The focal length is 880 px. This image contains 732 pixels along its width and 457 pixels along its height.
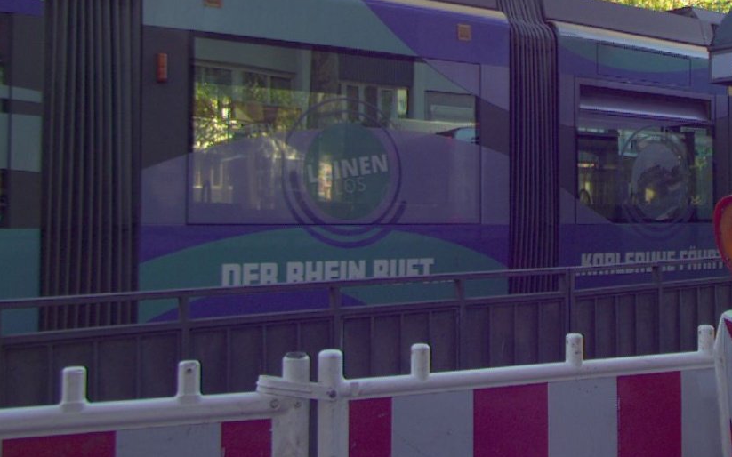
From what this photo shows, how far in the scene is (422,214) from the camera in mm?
6916

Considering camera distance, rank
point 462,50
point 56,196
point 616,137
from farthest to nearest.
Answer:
1. point 616,137
2. point 462,50
3. point 56,196

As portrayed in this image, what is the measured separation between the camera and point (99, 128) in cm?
588

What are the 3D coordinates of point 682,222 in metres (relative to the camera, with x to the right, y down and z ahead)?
(3.09, -0.05, 8.20)

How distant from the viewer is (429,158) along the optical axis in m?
6.89

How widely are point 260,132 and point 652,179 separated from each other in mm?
3906

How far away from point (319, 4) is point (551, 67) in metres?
2.18

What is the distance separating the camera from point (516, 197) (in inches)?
289

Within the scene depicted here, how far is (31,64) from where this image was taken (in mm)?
5779

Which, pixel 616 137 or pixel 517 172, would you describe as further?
pixel 616 137

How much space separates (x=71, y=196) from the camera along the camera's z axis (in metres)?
5.81

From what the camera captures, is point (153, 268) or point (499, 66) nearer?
point (153, 268)

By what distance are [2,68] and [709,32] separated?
5.57 meters

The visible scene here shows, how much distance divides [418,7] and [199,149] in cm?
200

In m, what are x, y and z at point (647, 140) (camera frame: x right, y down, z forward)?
(2.72, -0.82, 8.15)

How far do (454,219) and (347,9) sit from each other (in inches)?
70.0

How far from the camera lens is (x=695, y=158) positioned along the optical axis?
8.29 meters

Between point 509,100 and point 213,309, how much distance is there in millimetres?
2918

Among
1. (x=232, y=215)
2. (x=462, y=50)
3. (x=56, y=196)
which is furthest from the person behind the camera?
(x=462, y=50)

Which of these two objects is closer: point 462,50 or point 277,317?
point 277,317

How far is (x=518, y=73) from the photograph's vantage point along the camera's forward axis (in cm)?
734

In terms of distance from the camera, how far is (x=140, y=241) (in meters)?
6.00

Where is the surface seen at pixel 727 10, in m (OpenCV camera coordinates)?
(3.18, -1.85, 7.27)
